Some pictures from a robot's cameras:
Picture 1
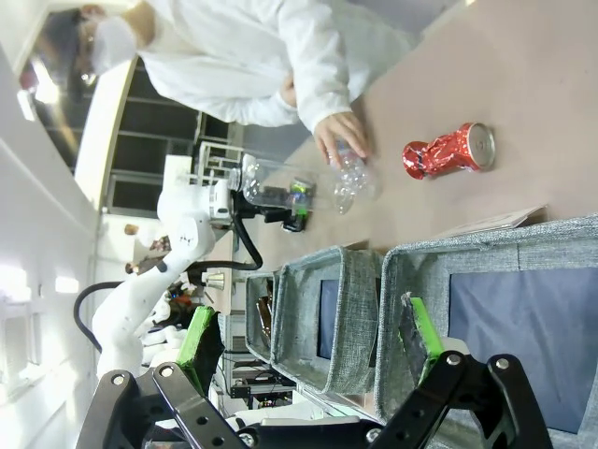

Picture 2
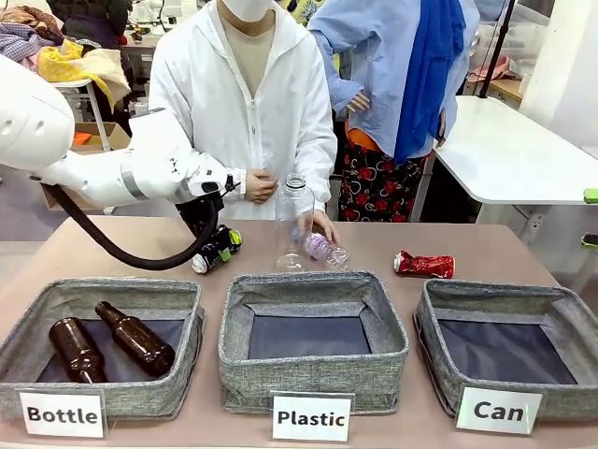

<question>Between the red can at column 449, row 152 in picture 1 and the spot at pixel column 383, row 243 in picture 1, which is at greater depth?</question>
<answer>spot at pixel column 383, row 243 in picture 1</answer>
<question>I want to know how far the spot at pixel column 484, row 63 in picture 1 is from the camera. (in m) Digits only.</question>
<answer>0.35</answer>
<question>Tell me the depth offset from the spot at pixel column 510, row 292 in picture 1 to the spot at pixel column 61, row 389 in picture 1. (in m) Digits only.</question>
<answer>2.48</answer>
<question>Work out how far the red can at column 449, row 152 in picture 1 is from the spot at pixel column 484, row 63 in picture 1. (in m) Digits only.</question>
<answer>0.14</answer>
